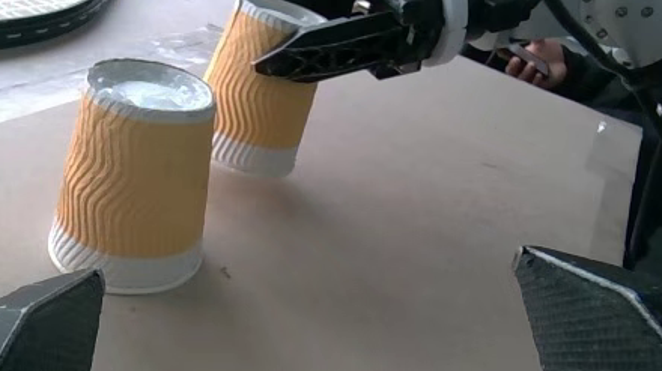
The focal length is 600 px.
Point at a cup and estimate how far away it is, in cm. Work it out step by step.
Pixel: (130, 215)
Endpoints: (115, 291), (167, 64)
Span in pixels = √((167 - 115)² + (291 - 64)²) = 233 px
Actual span ≈ 9.9 cm
Depth = focal length · actual span / span in pixels = 600 · 9.9 / 233 = 25.5 cm
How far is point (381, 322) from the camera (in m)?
0.283
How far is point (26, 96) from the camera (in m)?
0.370
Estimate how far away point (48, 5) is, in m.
0.492
